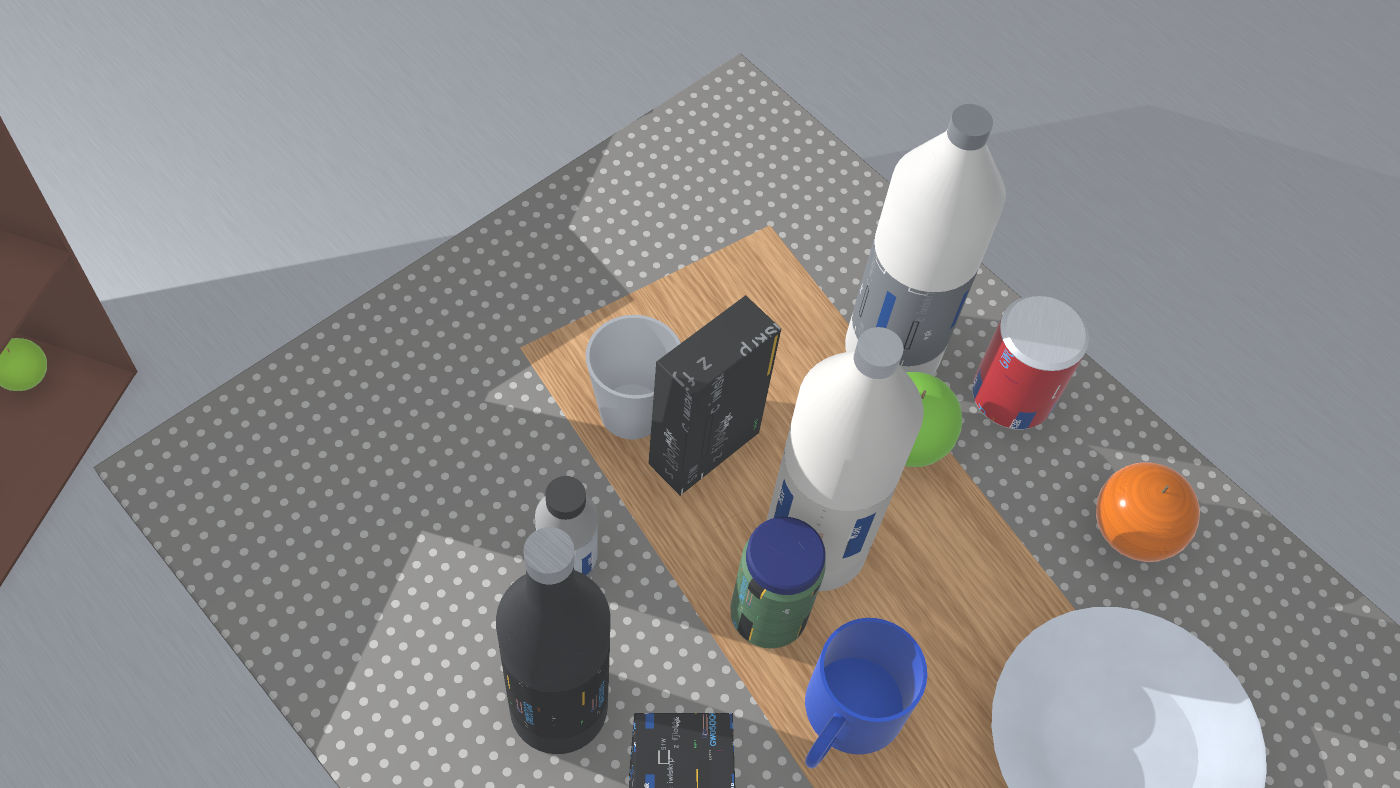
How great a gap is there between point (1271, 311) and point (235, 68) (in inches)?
71.16

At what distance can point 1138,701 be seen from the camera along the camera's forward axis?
45.02 inches

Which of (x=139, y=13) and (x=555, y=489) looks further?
(x=139, y=13)

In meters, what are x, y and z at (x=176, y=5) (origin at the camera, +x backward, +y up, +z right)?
(-2.554, 0.691, -0.931)

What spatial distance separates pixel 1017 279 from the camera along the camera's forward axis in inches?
93.61

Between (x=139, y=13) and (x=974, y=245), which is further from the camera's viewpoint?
(x=139, y=13)

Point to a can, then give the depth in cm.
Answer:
[1029, 361], 117.3 cm

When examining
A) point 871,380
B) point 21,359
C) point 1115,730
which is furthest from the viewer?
point 21,359

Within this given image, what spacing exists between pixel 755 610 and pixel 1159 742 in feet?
1.114

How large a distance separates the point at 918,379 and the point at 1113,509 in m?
0.190

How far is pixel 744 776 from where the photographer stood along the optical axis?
1098mm

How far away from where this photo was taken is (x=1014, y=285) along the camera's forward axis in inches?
93.35

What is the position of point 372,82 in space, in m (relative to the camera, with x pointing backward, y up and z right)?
(-2.496, 0.541, -0.569)

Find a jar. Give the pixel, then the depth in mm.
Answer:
(777, 582), 1042 mm

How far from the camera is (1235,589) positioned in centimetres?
120.2

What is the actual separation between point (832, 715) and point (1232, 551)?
0.401 m

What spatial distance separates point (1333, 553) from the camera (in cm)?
216.4

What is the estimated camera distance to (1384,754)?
1.140 meters

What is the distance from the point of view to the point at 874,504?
1.045 metres
